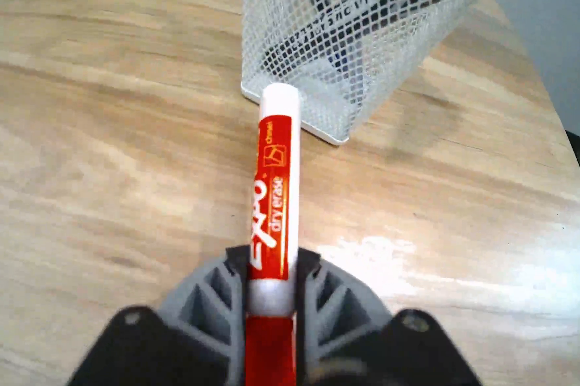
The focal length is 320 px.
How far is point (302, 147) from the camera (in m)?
0.176
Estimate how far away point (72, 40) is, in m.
0.180
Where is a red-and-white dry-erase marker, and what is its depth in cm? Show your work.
Location: (272, 261)
Edges: (250, 248), (297, 249)
Size in pixels = sqrt((297 - 250)^2 + (249 - 248)^2) = 47 px
True size: about 1.6 cm
Distance = focal length * true size / size in pixels = 320 * 1.6 / 47 = 10.9 cm
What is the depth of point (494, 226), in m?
0.180
